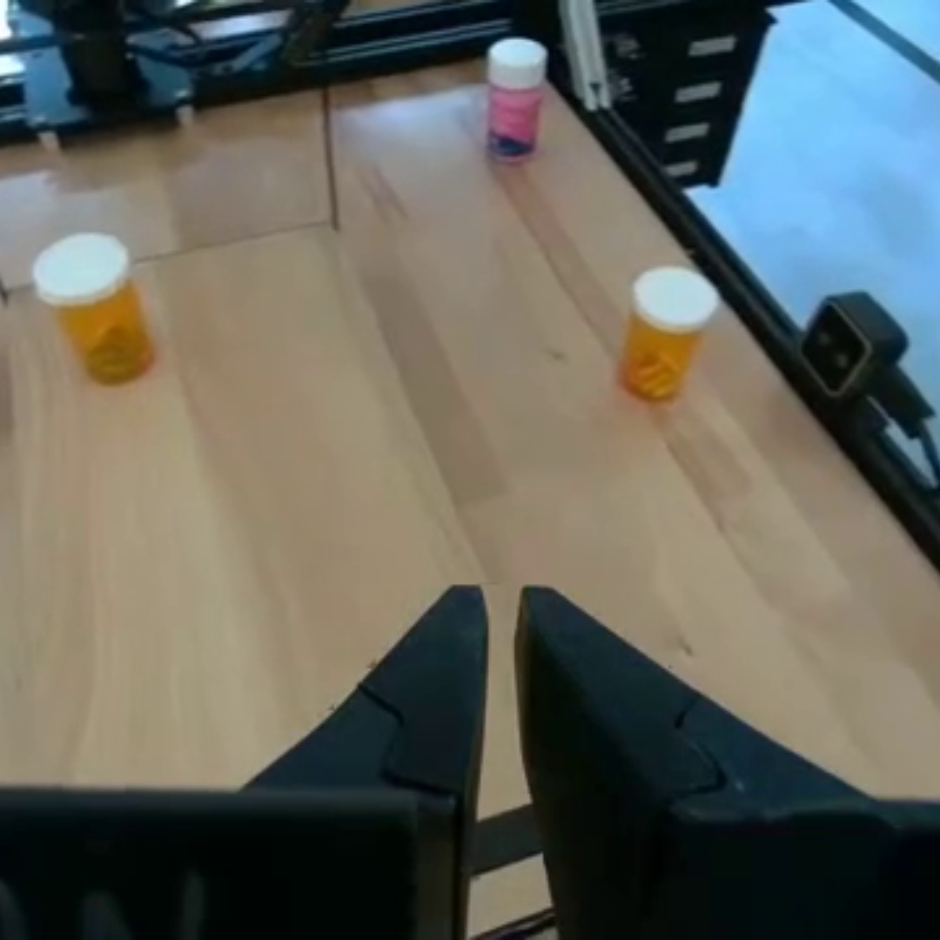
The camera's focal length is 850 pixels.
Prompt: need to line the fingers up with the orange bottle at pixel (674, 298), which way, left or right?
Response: right

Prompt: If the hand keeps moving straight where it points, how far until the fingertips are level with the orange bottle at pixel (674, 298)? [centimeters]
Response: 37.1 centimeters

